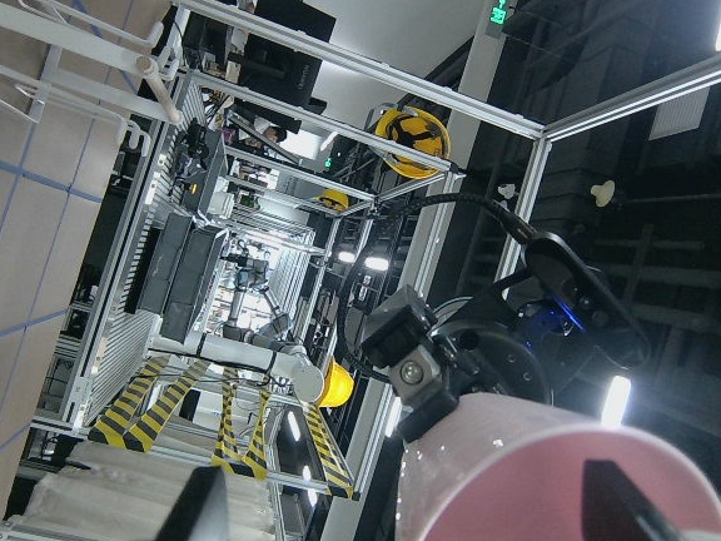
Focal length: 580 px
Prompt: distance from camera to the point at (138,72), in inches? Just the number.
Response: 21.4

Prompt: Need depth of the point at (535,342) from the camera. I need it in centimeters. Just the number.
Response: 32.7

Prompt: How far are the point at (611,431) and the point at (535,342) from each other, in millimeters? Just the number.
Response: 186

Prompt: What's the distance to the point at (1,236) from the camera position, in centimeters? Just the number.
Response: 76.9

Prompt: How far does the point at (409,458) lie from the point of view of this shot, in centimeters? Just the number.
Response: 20.0

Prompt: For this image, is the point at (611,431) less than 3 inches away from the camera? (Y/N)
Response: N

